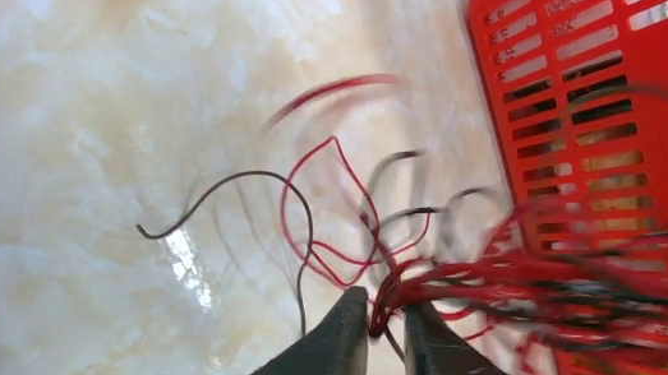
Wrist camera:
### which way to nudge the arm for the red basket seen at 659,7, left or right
right

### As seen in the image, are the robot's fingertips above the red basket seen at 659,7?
no

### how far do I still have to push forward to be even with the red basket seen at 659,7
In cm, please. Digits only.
19.3

